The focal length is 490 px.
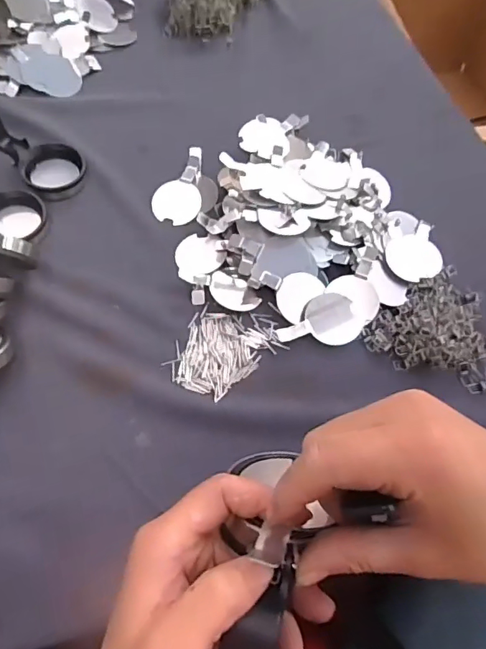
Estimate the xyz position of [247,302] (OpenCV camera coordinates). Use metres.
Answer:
(0.005, -0.022, 0.513)

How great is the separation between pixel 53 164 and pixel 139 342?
254 millimetres

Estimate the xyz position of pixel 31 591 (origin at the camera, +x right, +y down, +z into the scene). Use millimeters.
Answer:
(-171, 216, 394)

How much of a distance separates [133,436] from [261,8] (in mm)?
662

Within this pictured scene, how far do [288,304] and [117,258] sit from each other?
0.636 ft

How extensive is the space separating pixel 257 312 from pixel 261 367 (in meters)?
0.062

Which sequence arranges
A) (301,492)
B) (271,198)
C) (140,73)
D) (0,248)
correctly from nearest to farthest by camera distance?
(301,492) < (0,248) < (271,198) < (140,73)

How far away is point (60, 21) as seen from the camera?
2.270 feet

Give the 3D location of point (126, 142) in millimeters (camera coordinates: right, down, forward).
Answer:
(-148, -230, 631)

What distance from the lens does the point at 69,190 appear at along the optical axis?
577 millimetres

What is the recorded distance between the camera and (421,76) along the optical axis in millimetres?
710

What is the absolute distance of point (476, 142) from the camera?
644mm

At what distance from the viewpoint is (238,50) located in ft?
2.328

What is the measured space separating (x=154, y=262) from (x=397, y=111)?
0.472 meters

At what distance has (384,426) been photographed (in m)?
0.190

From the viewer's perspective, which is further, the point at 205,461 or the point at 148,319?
the point at 148,319

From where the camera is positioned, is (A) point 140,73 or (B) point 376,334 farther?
(A) point 140,73

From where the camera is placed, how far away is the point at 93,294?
51.2 centimetres

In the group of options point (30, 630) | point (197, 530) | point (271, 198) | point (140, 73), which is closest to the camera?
point (197, 530)

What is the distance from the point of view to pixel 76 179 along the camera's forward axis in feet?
1.913

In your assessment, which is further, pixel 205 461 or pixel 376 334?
pixel 376 334

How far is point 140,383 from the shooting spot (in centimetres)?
46.8

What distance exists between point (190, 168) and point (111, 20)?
0.314 metres
